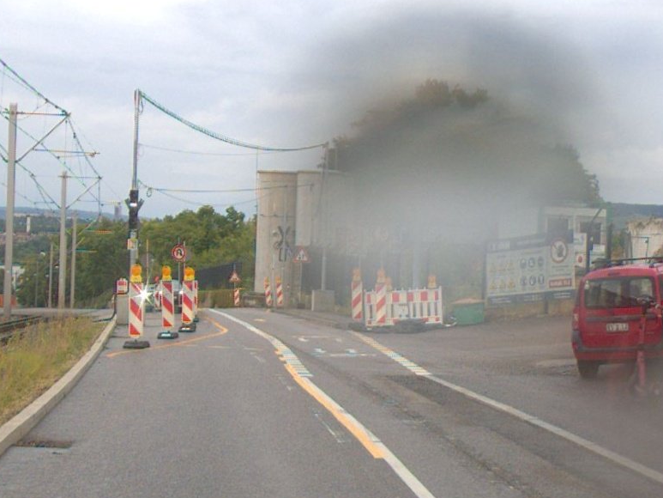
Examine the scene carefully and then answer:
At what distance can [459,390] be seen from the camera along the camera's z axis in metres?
19.0

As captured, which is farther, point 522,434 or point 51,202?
point 51,202

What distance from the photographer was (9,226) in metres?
50.7

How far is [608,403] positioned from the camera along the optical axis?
57.6 ft

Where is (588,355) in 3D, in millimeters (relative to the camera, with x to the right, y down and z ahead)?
(3866, 1533, 20886)

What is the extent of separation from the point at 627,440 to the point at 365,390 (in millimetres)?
6620

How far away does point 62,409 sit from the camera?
16181 mm

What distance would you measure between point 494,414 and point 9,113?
37133 mm

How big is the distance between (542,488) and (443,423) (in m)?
4.76

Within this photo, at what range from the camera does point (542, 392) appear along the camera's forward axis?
62.5 ft

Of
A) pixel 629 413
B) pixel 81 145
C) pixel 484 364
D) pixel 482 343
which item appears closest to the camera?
pixel 629 413

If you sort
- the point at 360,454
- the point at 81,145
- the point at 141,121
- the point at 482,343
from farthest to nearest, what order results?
the point at 81,145
the point at 141,121
the point at 482,343
the point at 360,454

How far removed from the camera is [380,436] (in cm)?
1383

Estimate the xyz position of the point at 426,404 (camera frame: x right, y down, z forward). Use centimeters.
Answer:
(119, 187, 1740)

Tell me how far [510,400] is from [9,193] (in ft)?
119

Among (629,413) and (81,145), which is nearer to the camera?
(629,413)

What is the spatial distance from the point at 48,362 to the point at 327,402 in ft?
18.1

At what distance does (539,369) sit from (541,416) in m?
8.30

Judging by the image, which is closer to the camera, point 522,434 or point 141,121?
point 522,434

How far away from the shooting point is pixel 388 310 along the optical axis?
1478 inches

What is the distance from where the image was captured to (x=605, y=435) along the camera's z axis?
13.7 meters

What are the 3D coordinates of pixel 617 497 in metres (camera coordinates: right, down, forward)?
(2.10, 1.74, 10.21)

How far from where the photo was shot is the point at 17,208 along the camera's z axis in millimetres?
50996
